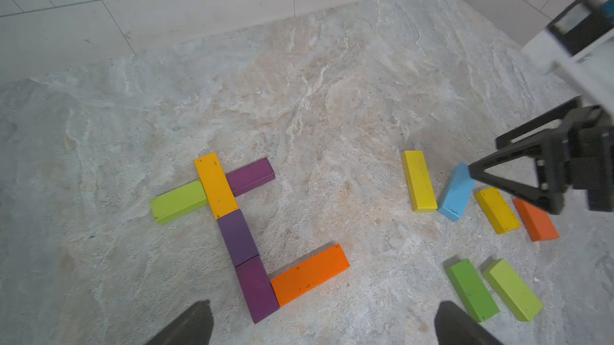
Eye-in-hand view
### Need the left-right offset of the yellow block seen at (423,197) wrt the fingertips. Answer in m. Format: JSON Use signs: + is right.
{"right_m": 0.131}

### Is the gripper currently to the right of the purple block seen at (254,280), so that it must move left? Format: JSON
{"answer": true}

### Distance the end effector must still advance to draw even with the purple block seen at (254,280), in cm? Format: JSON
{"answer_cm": 11.8}

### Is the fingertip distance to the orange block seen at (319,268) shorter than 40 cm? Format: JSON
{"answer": true}

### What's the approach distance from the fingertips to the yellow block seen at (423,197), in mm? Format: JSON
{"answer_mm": 208}

